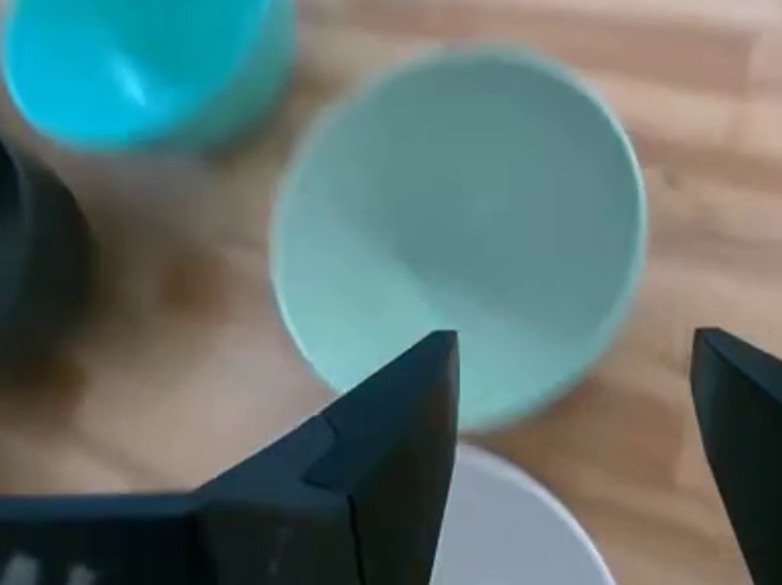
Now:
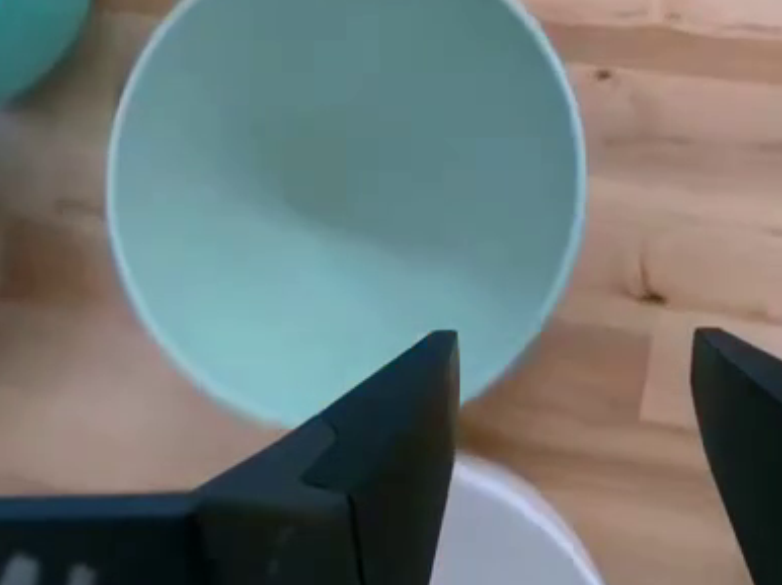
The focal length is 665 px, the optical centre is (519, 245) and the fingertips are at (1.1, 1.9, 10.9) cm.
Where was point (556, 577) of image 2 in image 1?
[575, 574]
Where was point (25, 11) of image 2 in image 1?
[247, 82]
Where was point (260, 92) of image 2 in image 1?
[401, 160]
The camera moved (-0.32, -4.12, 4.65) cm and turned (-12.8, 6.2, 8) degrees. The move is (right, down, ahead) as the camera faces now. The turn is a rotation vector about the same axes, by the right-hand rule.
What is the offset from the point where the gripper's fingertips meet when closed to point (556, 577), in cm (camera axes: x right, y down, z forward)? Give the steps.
Match in image 1: (575, 574)
Lens distortion: small
With the camera's turn undone = (575, 574) rotated by (12.8, -6.2, -8) degrees = (533, 399)
Disparity in y = 399 - 577 = -178 px
Pixels from centre = 399 - 245 = 154 px
Depth = (focal length * move down - pixels from centre * move ahead) / disparity = (665 * (-4.12) - 154 * 4.65) / (-178) = (-2739.8 - 716.1) / (-178) = -3455.9 / (-178) = 19.4 cm
Right of the camera = (x - centre x) * depth / focal length = (556 - 519) * 19.4 / 665 = 1.1 cm
Down from the camera = (y - centre y) * depth / focal length = (577 - 245) * 19.4 / 665 = 9.7 cm
From the fingertips = (right, down, depth) - fingertips = (1.1, 9.7, 19.4) - (1.1, 1.9, 10.9) = (0.0, 7.8, 8.5) cm
Between the fingers? no
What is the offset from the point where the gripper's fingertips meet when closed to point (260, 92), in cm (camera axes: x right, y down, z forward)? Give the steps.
Match in image 1: (401, 160)
Lens distortion: small
With the camera's turn undone = (401, 160) rotated by (12.8, -6.2, -8) degrees = (294, 22)
Disparity in y = 22 - 92 = -70 px
Pixels from centre = 22 - 245 = -223 px
Depth = (focal length * move down - pixels from centre * move ahead) / disparity = (665 * (-4.12) - (-223) * 4.65) / (-70) = (-2739.8 - (-1036.95)) / (-70) = -1702.85 / (-70) = 24.3 cm
Right of the camera = (x - centre x) * depth / focal length = (260 - 519) * 24.3 / 665 = -9.5 cm
Down from the camera = (y - centre y) * depth / focal length = (92 - 245) * 24.3 / 665 = -5.6 cm
From the fingertips = (right, down, depth) - fingertips = (-9.5, -5.6, 24.3) - (1.1, 1.9, 10.9) = (-10.6, -7.5, 13.4) cm
Between the fingers? no
